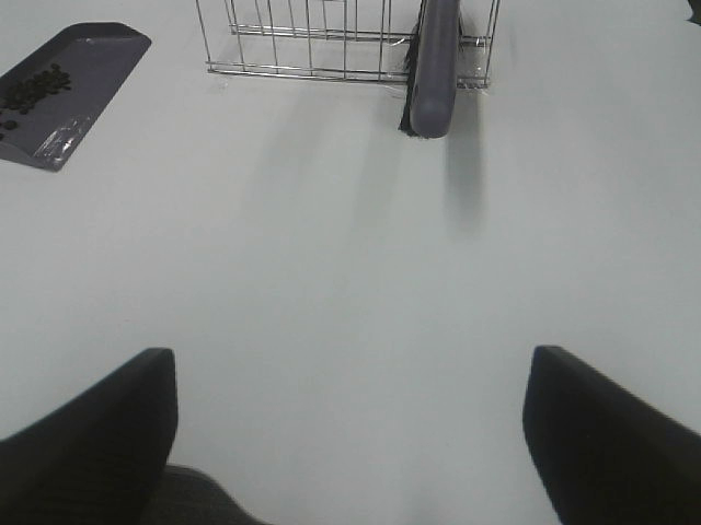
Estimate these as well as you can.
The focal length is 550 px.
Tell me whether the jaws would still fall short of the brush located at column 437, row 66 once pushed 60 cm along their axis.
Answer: no
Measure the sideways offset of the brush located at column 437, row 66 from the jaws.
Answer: Roughly 63 mm right.
